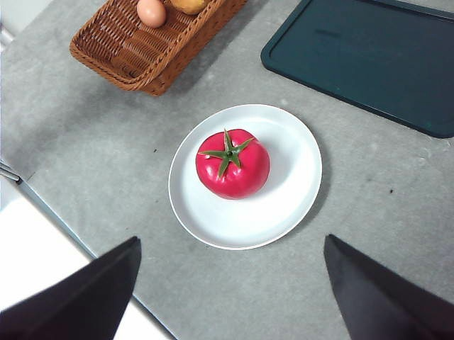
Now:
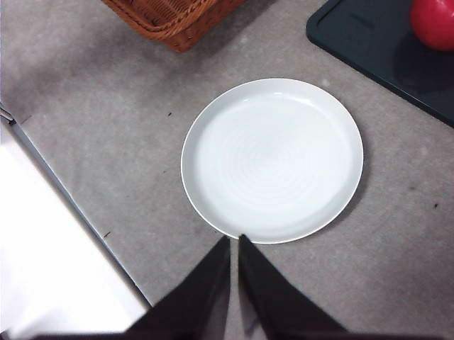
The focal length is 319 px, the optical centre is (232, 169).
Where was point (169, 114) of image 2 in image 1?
[155, 150]
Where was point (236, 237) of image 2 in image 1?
[227, 248]
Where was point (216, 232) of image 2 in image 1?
[208, 247]
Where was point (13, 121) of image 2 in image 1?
[20, 180]
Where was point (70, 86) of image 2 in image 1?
[66, 140]
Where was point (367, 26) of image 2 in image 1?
[312, 48]
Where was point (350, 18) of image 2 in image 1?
[297, 44]
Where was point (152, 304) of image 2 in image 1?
[160, 320]
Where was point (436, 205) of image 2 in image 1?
[391, 190]
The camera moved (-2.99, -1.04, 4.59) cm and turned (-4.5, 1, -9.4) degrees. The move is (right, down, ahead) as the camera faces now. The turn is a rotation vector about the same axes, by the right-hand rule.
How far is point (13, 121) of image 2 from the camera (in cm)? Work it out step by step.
In image 1: (20, 180)
Lens distortion: small
Without the rotation = (20, 180) rotated by (4.5, -1, 9.4) degrees = (14, 119)
Shift in y = 119 - 121 = -2 px, too small to triangulate
Depth by eye ~ 45.1 cm
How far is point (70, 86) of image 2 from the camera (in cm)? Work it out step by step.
In image 1: (66, 140)
Lens distortion: small
Without the rotation = (66, 140) rotated by (4.5, -1, 9.4) degrees = (66, 86)
Shift in x = 66 - 70 = -4 px, too small to triangulate
Depth by eye ~ 44.9 cm
